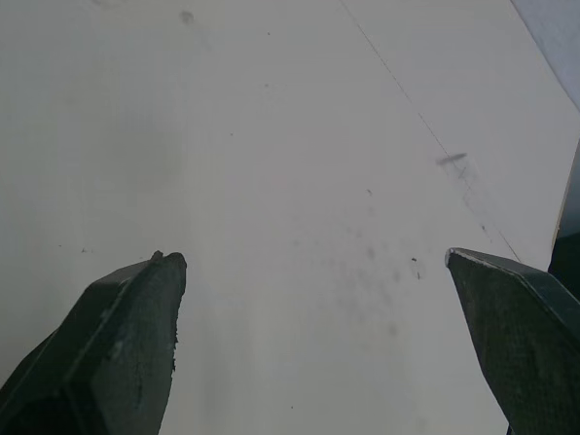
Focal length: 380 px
**Pixel column 525, row 423 and pixel column 302, row 250: which one is nearer to the camera?**
pixel column 525, row 423

**Estimate the camera's range to pixel column 267, row 379. In inches, please.**
7.1 inches

**How far is pixel column 109, row 325 to pixel column 311, row 194 in inches?**
7.4 inches

**Depth reading at pixel column 311, row 194 in inches?**
9.5 inches

**What's the depth of pixel column 109, row 325 in this frame in inches?**
2.4 inches

